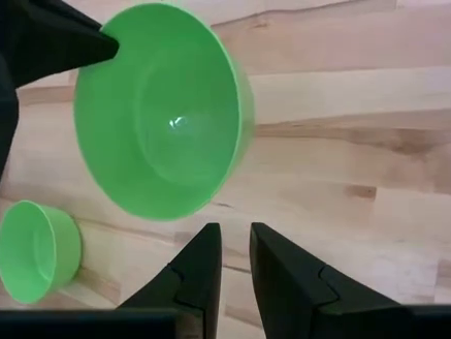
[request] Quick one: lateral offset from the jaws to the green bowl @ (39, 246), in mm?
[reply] Something like 232 millimetres left.
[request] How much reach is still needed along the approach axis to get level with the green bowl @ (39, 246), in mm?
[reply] About 283 millimetres, forward only.
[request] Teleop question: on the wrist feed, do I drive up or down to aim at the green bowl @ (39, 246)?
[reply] In the picture, down.
